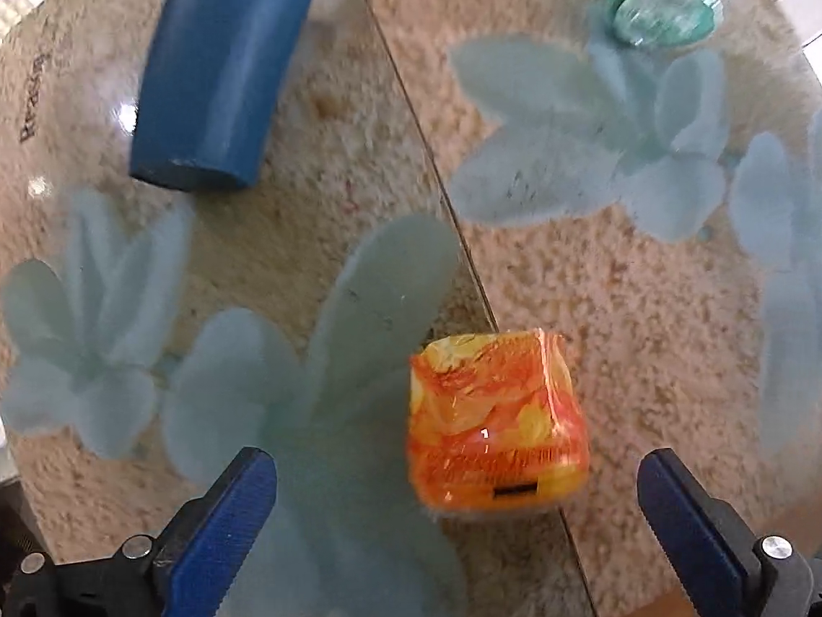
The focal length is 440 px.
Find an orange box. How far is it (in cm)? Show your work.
Pixel: (499, 435)
Endpoints: (489, 334), (502, 509)
Span in pixels = sqrt((502 - 489)^2 + (509 - 334)^2) = 175 px
Real span ≈ 5.6 cm
Distance = focal length * real span / span in pixels = 440 * 5.6 / 175 = 14.1 cm
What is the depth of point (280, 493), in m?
0.188
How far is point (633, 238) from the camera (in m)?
0.204
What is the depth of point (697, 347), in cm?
20.7
